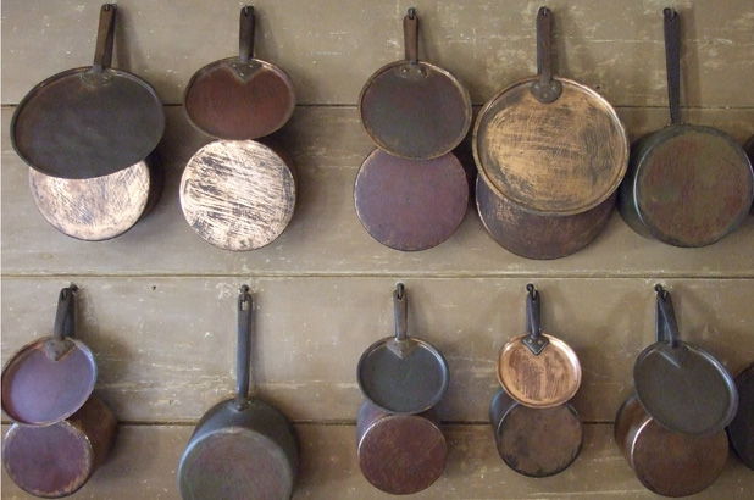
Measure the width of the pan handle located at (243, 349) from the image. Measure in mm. 24 mm
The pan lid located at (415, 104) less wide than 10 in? yep
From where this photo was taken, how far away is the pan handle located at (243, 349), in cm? 136.6 cm
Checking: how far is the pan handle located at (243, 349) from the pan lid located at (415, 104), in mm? 521 mm
